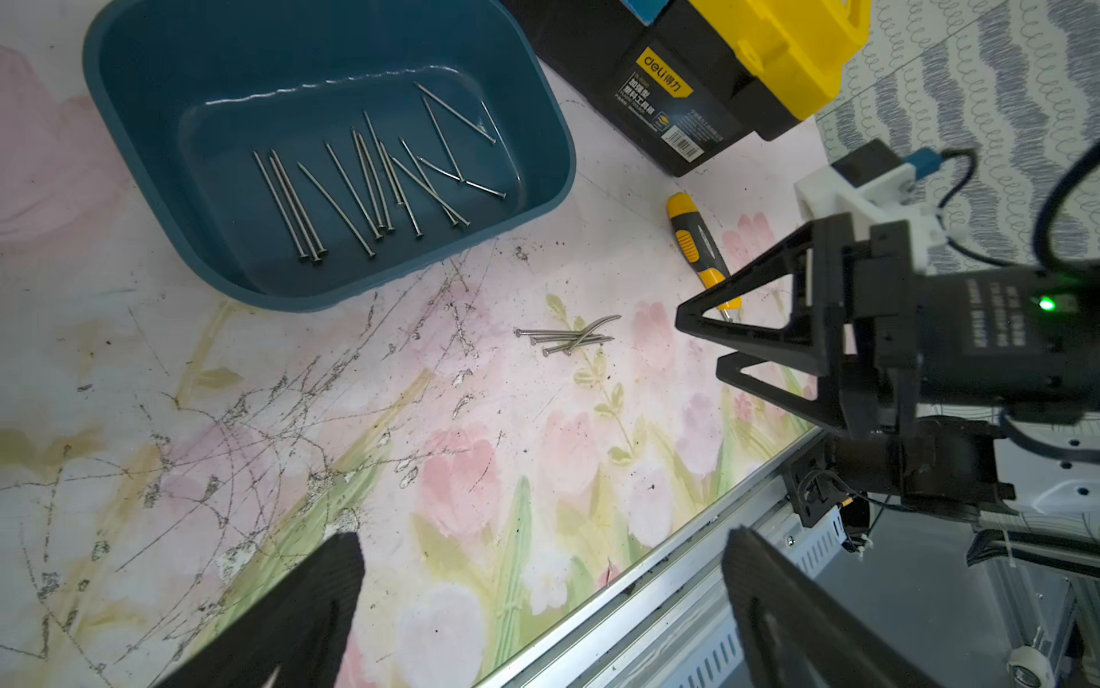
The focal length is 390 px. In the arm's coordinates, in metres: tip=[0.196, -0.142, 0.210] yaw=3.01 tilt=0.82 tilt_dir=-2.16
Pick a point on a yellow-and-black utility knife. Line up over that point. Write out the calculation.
Yellow-and-black utility knife: at (693, 235)
Where the gripper would land: (421, 481)
Gap right in the image ~ 0.255 m
Gap up in the image ~ 0.218 m
Image right, in the arm's axes = (cos(yaw), sin(yaw)) = (cos(3.01), sin(3.01)) = (-0.991, 0.131)
Image up, in the arm's axes = (-sin(yaw), cos(yaw)) = (-0.131, -0.991)
Move = gap right * image right + gap up * image up = 0.255 * (-0.991, 0.131) + 0.218 * (-0.131, -0.991) = (-0.281, -0.183) m
New position = tip + move = (0.196, -0.142) + (-0.281, -0.183) = (-0.085, -0.325) m
Distance to move = sqrt((-0.281)**2 + (-0.183)**2) = 0.335 m
Lined up before the move (within 0.02 m)? 0.335 >= 0.02, so no
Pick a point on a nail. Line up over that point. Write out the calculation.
Nail: at (303, 256)
Where the gripper would land: (421, 481)
Gap right in the image ~ -0.086 m
Gap up in the image ~ 0.134 m
Image right, in the arm's axes = (cos(yaw), sin(yaw)) = (cos(3.01), sin(3.01)) = (-0.991, 0.131)
Image up, in the arm's axes = (-sin(yaw), cos(yaw)) = (-0.131, -0.991)
Move = gap right * image right + gap up * image up = -0.086 * (-0.991, 0.131) + 0.134 * (-0.131, -0.991) = (0.068, -0.144) m
New position = tip + move = (0.196, -0.142) + (0.068, -0.144) = (0.264, -0.286) m
Distance to move = sqrt(0.068**2 + (-0.144)**2) = 0.159 m
Lined up before the move (within 0.02 m)? 0.159 >= 0.02, so no
